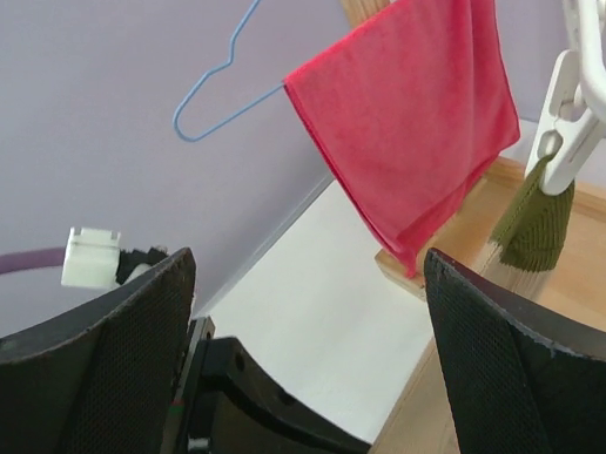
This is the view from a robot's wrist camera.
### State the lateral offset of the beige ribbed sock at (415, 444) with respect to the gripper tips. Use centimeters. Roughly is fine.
5 centimeters to the right.

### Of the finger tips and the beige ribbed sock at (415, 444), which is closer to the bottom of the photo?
The beige ribbed sock at (415, 444).

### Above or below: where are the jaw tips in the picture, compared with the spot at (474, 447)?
Above.

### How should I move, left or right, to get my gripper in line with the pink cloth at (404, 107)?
Right.

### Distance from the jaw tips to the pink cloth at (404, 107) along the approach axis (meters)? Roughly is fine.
~0.32 meters.

